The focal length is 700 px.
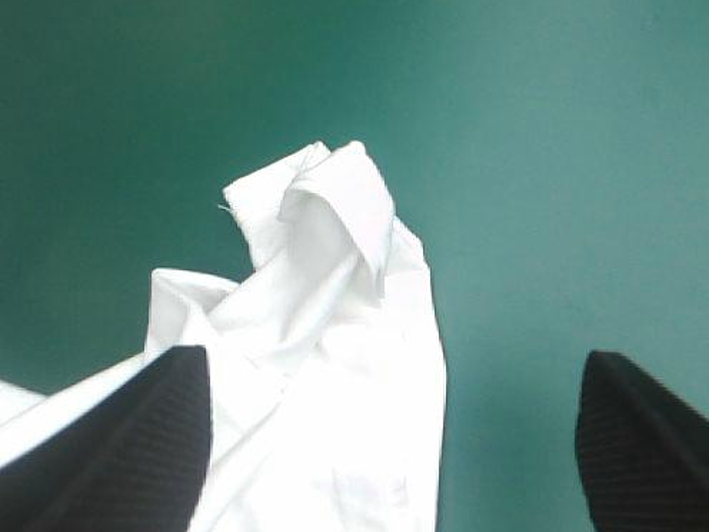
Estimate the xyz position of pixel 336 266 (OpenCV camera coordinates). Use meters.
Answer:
(-0.008, 0.000, 0.332)

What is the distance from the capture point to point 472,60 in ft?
1.123

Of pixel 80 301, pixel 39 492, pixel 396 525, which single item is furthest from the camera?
pixel 80 301

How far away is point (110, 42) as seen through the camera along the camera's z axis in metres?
0.384

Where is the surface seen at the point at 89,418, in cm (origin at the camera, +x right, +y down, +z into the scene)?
(-3.4, 2.0, 9.6)

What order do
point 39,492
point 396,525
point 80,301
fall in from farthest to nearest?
point 80,301 → point 396,525 → point 39,492

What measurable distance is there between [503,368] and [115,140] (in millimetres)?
230

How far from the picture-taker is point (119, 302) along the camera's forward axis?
1.184ft

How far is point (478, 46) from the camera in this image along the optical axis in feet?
1.125

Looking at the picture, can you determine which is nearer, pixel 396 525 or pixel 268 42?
pixel 396 525

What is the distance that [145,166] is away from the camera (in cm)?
36.9

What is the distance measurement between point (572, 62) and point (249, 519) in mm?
259

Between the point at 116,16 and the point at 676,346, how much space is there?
33.0 centimetres

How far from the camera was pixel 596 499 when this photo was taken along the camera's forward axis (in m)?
0.114

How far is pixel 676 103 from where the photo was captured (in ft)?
1.050

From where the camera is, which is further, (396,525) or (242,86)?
(242,86)

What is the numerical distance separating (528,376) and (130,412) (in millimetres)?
247

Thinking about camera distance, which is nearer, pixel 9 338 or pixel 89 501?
pixel 89 501

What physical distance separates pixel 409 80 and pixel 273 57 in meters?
0.073

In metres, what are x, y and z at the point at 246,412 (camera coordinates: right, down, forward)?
(-0.049, 0.067, 0.335)

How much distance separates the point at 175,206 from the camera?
363 mm

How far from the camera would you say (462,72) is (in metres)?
0.343

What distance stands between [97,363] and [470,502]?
0.189 m
